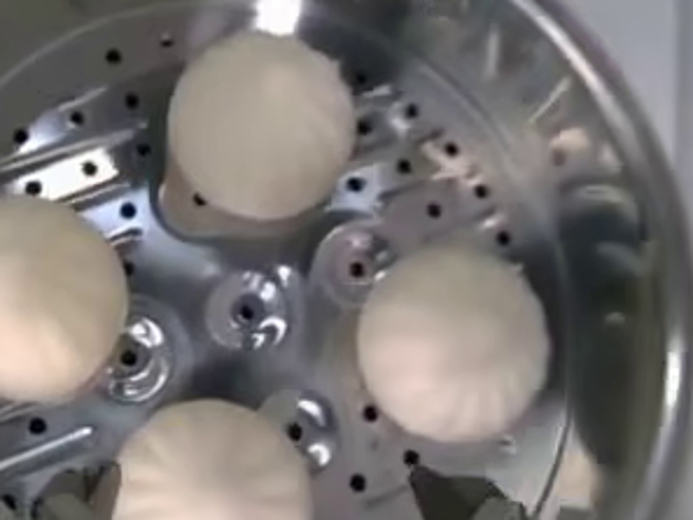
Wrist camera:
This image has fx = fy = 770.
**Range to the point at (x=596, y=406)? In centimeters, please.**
31.6 cm

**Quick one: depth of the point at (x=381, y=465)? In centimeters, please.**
31.0 cm

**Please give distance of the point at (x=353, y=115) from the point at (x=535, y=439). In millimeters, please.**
154 mm

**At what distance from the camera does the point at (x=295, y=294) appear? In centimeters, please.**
32.0 cm

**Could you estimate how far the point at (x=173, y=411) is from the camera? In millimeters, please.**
263 mm

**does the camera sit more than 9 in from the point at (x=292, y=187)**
yep

